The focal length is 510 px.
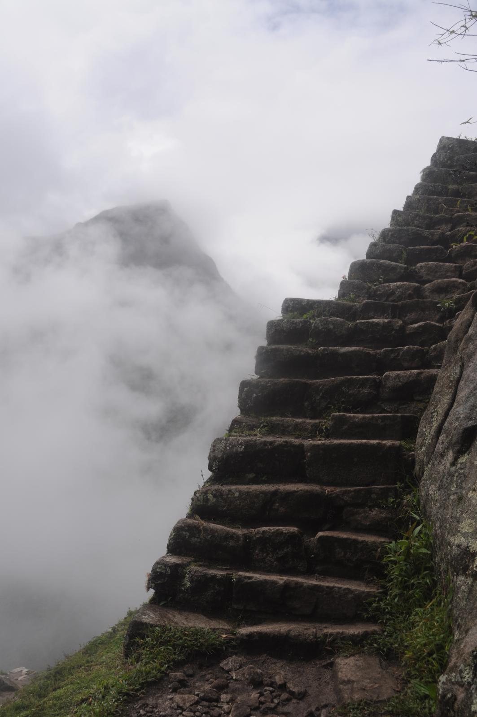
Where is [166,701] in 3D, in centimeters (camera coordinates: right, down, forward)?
(-38, 180, 267)

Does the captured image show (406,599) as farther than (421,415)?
No

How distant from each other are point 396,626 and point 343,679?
1.52ft

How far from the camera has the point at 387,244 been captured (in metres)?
6.07

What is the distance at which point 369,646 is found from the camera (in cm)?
283

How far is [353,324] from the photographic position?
5023 millimetres

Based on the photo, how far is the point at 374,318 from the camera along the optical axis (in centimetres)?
519

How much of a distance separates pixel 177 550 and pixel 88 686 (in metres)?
1.26

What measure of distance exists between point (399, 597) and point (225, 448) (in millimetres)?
1665

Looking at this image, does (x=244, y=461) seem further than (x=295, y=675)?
Yes

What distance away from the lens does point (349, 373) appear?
4668 millimetres

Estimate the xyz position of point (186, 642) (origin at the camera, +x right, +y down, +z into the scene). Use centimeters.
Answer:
(-31, 169, 301)

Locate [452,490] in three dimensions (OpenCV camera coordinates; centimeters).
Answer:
(121, 75, 288)

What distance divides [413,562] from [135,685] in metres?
1.75

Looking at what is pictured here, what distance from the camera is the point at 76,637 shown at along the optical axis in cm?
5609

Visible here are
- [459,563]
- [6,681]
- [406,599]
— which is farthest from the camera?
[6,681]

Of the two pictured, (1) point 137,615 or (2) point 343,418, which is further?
(2) point 343,418

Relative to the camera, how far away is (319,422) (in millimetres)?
4250

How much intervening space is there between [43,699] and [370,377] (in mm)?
4119

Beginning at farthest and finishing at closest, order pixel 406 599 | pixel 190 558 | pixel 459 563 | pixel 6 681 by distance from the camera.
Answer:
pixel 6 681, pixel 190 558, pixel 406 599, pixel 459 563

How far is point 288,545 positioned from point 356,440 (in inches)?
39.3

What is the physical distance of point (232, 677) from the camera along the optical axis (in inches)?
111

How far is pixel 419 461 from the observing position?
3584mm
